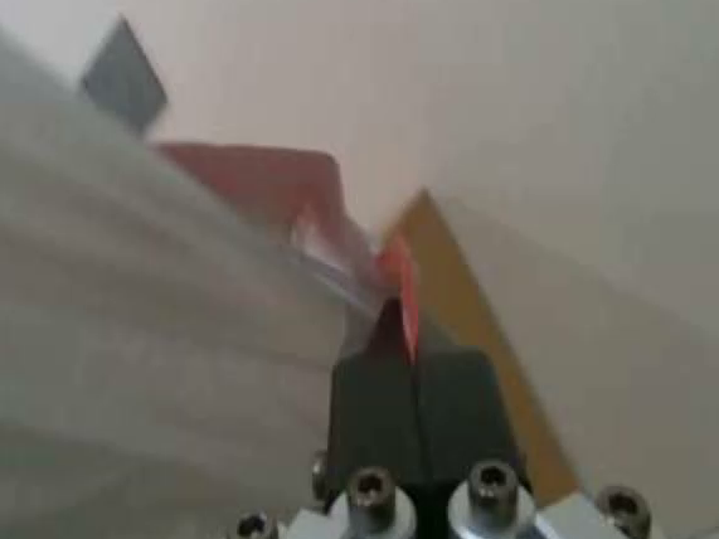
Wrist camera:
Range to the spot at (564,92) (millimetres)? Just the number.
581

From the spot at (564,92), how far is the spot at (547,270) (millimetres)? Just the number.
135

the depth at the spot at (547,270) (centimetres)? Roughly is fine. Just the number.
63

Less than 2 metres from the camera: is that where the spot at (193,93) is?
yes

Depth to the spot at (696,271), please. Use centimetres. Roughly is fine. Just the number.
58

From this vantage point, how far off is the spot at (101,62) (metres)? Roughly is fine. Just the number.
0.74

